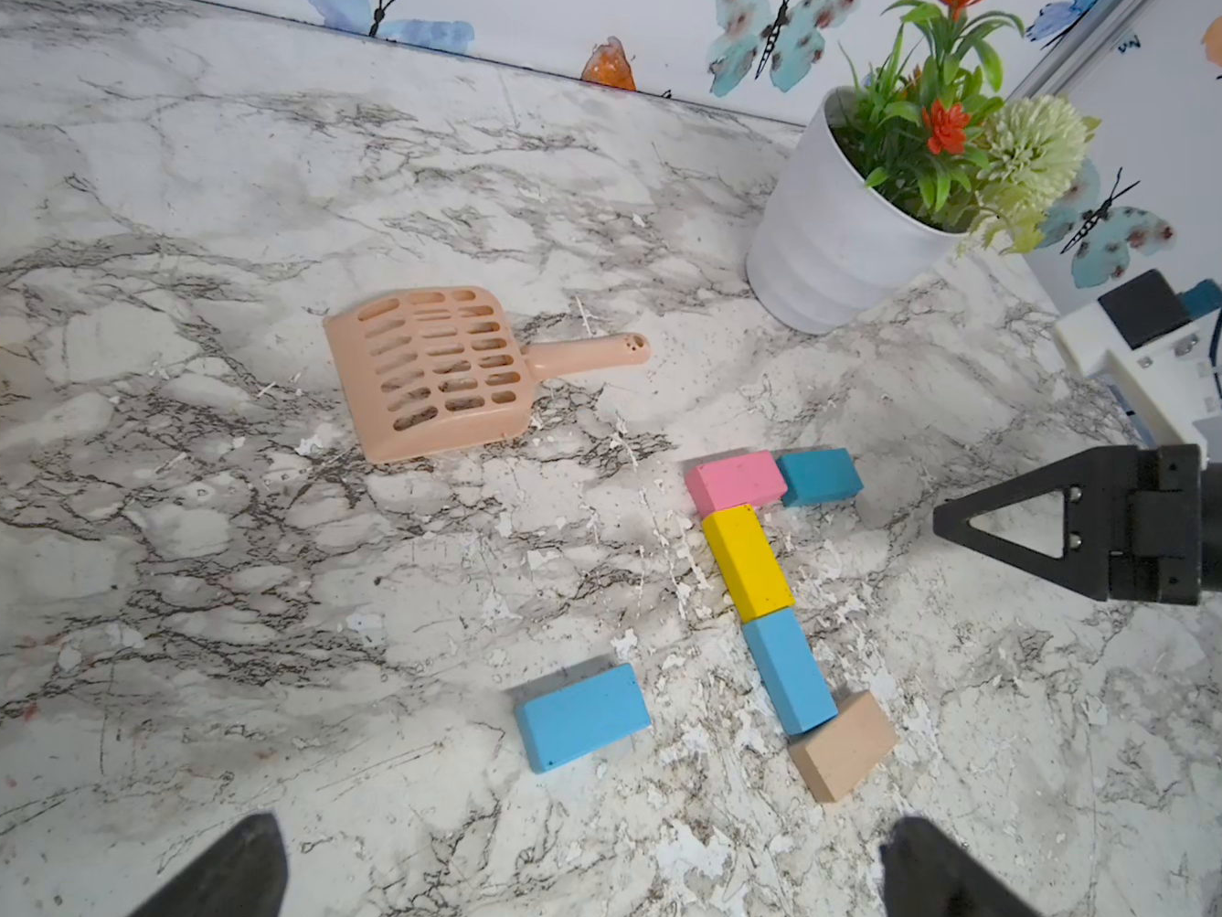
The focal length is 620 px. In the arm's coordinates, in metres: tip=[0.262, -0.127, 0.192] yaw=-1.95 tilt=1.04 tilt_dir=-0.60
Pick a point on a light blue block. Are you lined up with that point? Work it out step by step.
Light blue block: pixel (586, 715)
Spot straight below the gripper: (413, 864)
Offset right in the image ~ 0.067 m
Offset up in the image ~ 0.055 m
Image right, in the arm's axes = (cos(yaw), sin(yaw)) = (cos(-1.95), sin(-1.95)) = (-0.370, -0.929)
Image up, in the arm's axes = (-sin(yaw), cos(yaw)) = (0.929, -0.370)
Move = offset right * image right + offset up * image up = 0.067 * (-0.370, -0.929) + 0.055 * (0.929, -0.370) = (0.026, -0.083) m
Goal = tip + move = (0.262, -0.127) + (0.026, -0.083) = (0.288, -0.210) m
Length of the move = sqrt(0.026**2 + (-0.083)**2) = 0.087 m
Lined up (within 0.02 m)? 0.087 >= 0.02, so no
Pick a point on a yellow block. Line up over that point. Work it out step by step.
Yellow block: pixel (757, 585)
Spot straight below the gripper: (413, 864)
Offset right in the image ~ 0.167 m
Offset up in the image ~ 0.127 m
Image right, in the arm's axes = (cos(yaw), sin(yaw)) = (cos(-1.95), sin(-1.95)) = (-0.370, -0.929)
Image up, in the arm's axes = (-sin(yaw), cos(yaw)) = (0.929, -0.370)
Move = offset right * image right + offset up * image up = 0.167 * (-0.370, -0.929) + 0.127 * (0.929, -0.370) = (0.056, -0.202) m
Goal = tip + move = (0.262, -0.127) + (0.056, -0.202) = (0.318, -0.329) m
Length of the move = sqrt(0.056**2 + (-0.202)**2) = 0.210 m
Already lined up (within 0.02 m)? 0.210 >= 0.02, so no
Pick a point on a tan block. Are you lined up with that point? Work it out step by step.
Tan block: pixel (855, 741)
Spot straight below the gripper: (413, 864)
Offset right in the image ~ 0.219 m
Offset up in the image ~ 0.054 m
Image right, in the arm's axes = (cos(yaw), sin(yaw)) = (cos(-1.95), sin(-1.95)) = (-0.370, -0.929)
Image up, in the arm's axes = (-sin(yaw), cos(yaw)) = (0.929, -0.370)
Move = offset right * image right + offset up * image up = 0.219 * (-0.370, -0.929) + 0.054 * (0.929, -0.370) = (-0.031, -0.223) m
Goal = tip + move = (0.262, -0.127) + (-0.031, -0.223) = (0.231, -0.350) m
Length of the move = sqrt((-0.031)**2 + (-0.223)**2) = 0.225 m
Lined up (within 0.02 m)? 0.225 >= 0.02, so no
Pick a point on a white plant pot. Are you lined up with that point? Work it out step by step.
White plant pot: pixel (836, 250)
Spot straight below the gripper: (413, 864)
Offset right in the image ~ 0.221 m
Offset up in the image ~ 0.336 m
Image right, in the arm's axes = (cos(yaw), sin(yaw)) = (cos(-1.95), sin(-1.95)) = (-0.370, -0.929)
Image up, in the arm's axes = (-sin(yaw), cos(yaw)) = (0.929, -0.370)
Move = offset right * image right + offset up * image up = 0.221 * (-0.370, -0.929) + 0.336 * (0.929, -0.370) = (0.230, -0.330) m
Goal = tip + move = (0.262, -0.127) + (0.230, -0.330) = (0.492, -0.457) m
Length of the move = sqrt(0.230**2 + (-0.330)**2) = 0.402 m
Lined up (within 0.02 m)? 0.402 >= 0.02, so no
